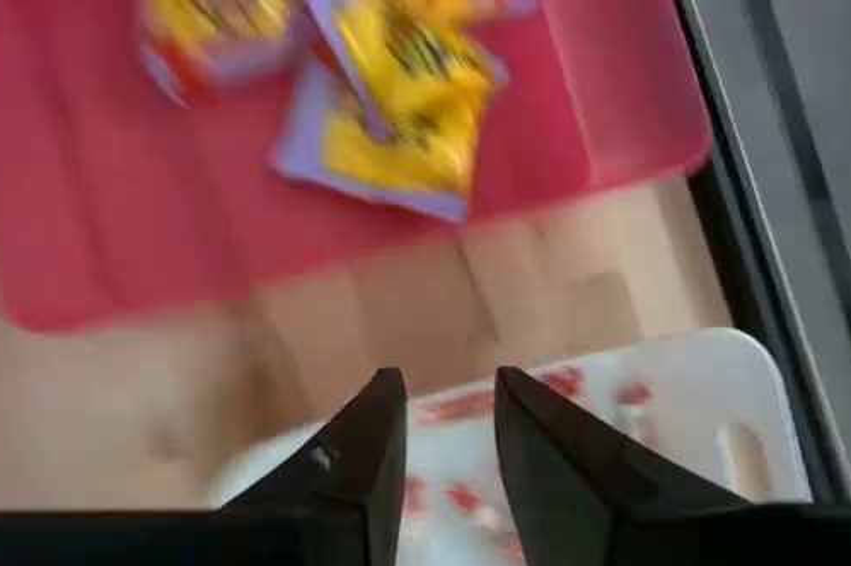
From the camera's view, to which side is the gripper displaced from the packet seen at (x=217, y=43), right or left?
right

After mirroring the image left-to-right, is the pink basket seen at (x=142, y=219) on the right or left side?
right

